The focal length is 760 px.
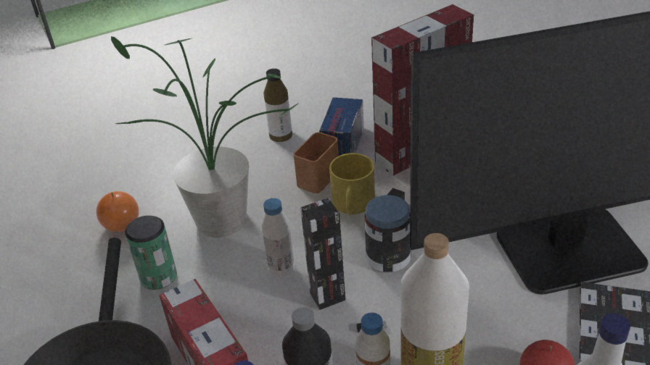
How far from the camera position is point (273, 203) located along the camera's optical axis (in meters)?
1.26

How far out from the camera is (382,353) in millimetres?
1071

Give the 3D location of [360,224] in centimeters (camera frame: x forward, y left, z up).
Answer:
(143.1, -6.6, -7.8)

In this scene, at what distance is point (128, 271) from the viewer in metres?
1.37

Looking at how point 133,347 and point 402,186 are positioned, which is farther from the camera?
point 402,186

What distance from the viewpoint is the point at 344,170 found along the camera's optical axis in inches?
58.51

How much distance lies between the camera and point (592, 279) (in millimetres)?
1273

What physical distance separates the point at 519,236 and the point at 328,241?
1.268 feet

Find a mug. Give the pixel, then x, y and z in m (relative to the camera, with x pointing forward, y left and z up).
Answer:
(352, 190), at (1.417, -0.051, -0.016)

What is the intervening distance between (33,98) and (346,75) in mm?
764

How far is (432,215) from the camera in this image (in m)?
1.21

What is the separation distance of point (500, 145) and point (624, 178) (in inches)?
10.18

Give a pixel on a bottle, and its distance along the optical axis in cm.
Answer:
[306, 341], 102.1 cm

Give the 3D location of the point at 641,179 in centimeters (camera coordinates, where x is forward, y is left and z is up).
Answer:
(126.6, -52.6, 0.5)

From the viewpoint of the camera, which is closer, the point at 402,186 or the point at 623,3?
the point at 402,186

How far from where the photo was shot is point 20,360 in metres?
1.23

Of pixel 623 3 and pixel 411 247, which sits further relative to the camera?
pixel 623 3

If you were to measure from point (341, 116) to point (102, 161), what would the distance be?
0.52 metres

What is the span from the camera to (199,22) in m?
2.12
